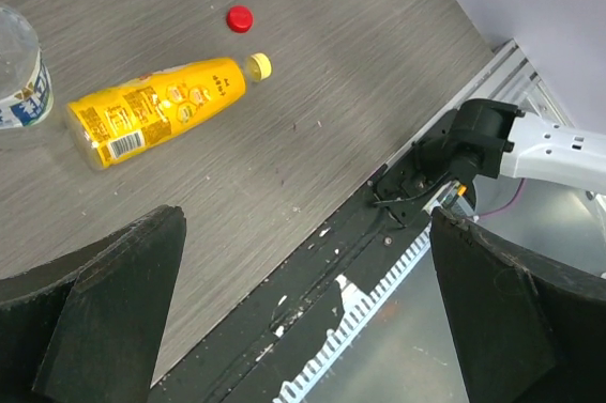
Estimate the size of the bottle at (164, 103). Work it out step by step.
Real size ≈ 21.9 cm
Edge pixels: (75, 140), (269, 61)
Size in the image = √((269 − 75)² + (140 − 61)²) = 209 px
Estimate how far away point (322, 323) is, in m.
0.49
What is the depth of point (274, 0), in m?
0.55
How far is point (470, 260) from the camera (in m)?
0.11
